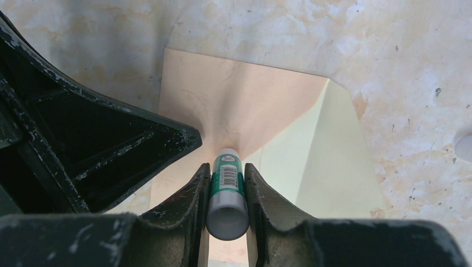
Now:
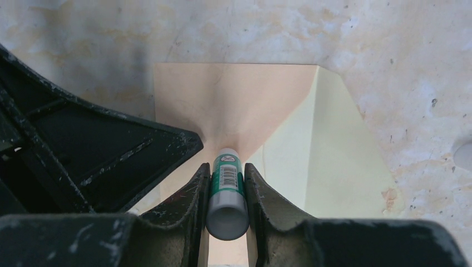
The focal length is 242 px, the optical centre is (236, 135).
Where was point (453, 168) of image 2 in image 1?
[454, 159]
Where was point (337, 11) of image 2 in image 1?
out of view
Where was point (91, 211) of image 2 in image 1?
moved
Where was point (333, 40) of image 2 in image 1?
[338, 25]
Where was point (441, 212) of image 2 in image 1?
[440, 204]
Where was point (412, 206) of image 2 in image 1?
[411, 197]
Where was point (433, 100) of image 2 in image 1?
[437, 89]
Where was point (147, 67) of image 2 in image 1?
[148, 47]
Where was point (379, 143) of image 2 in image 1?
[381, 132]
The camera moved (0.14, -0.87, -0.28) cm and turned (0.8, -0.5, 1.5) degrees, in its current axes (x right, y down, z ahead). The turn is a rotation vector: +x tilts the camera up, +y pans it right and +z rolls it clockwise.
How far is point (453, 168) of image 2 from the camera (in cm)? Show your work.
In image 1: (454, 159)
Lens distortion: small
With the camera's turn undone = (454, 159) rotated by (-0.8, 0.5, -1.5) degrees = (459, 157)
Disparity in y = 157 - 168 = -11 px
Pixels from centre = 157 - 135 = 22 px
Depth = (focal length · move down - pixels from centre · move ahead) / disparity = (242 · (-0.87) - 22 · (-0.28)) / (-11) = (-210.54 - (-6.16)) / (-11) = -204.38 / (-11) = 18.6 cm
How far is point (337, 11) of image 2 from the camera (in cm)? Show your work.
In image 1: out of view, so can't triangulate
Estimated depth ≈ 15.5 cm
